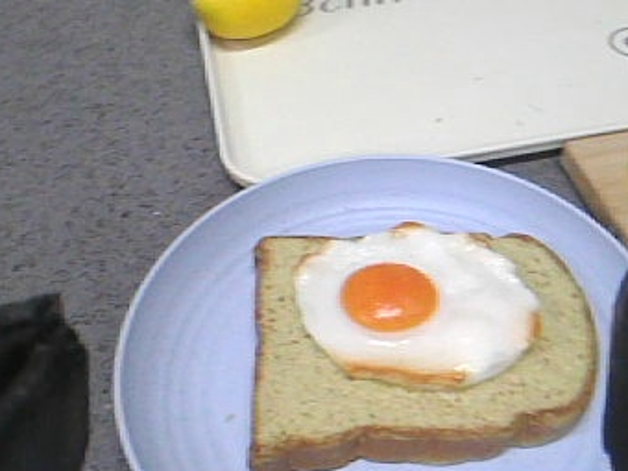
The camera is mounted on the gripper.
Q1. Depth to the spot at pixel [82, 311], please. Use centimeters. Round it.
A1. Looks like 43 centimeters.

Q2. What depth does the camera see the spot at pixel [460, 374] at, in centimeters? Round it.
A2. Approximately 35 centimeters.

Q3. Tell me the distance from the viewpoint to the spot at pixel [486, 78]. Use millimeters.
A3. Depth: 540 millimeters.

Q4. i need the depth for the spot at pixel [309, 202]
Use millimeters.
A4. I'd estimate 444 millimeters.

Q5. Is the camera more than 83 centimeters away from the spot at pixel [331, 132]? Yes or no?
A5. no

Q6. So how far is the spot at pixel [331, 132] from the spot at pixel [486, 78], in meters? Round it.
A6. About 0.11 meters.

